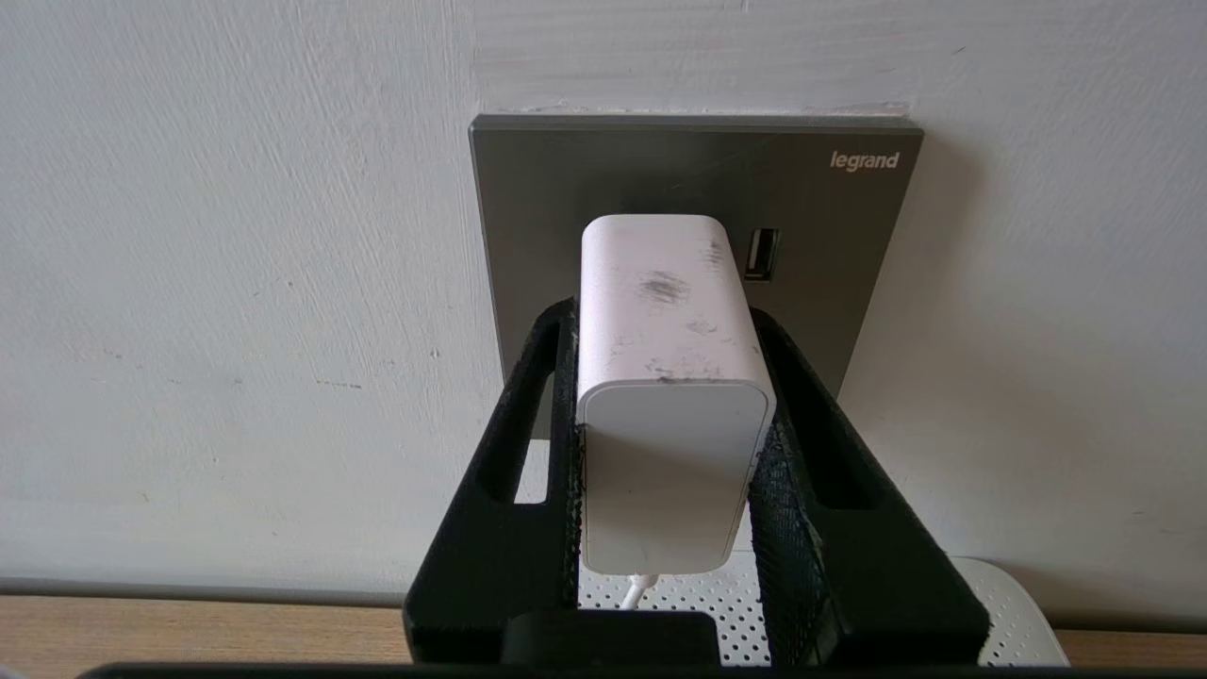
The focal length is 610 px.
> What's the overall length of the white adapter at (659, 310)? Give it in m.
About 0.073 m.
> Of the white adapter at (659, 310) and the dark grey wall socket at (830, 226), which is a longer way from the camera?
The dark grey wall socket.
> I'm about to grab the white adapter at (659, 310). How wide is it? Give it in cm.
About 3.0 cm.
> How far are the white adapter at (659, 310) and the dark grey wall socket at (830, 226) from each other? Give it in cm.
About 5.6 cm.
